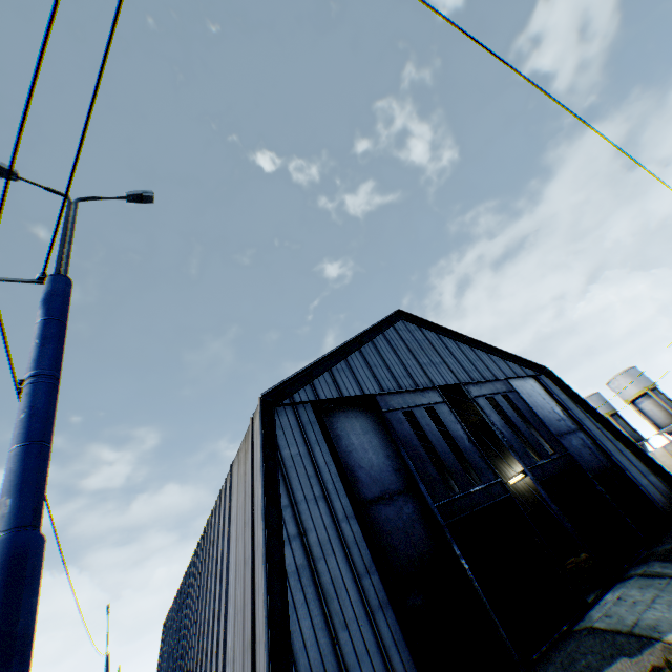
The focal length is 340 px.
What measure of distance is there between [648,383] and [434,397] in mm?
42444

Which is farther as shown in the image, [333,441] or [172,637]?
[172,637]

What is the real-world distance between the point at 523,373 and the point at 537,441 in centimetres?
688

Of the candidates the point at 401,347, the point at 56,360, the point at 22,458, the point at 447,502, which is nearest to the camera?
the point at 22,458

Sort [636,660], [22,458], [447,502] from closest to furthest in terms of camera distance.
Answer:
[22,458] < [636,660] < [447,502]

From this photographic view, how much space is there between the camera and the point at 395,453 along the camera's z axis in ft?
50.2

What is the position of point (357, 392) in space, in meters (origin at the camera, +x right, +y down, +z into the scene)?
(1.05, 2.75, 16.44)

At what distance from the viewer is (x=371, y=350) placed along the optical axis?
1931cm

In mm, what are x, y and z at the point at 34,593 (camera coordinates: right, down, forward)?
(-1778, 1518, 1979)

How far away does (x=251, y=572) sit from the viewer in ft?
34.2

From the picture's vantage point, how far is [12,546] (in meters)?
2.02

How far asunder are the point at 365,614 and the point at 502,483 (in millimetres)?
9057

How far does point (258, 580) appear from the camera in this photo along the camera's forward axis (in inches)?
393

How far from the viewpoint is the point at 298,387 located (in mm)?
15141

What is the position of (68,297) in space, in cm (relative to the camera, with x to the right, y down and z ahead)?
(-283, -41, 356)

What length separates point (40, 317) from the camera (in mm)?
3256

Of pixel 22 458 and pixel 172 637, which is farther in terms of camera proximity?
pixel 172 637

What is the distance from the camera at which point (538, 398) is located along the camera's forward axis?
2288 centimetres

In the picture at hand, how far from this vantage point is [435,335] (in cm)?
2350

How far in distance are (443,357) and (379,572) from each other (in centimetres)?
1390

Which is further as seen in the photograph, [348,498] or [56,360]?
[348,498]

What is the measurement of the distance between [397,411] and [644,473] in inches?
717

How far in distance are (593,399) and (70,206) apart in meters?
59.5
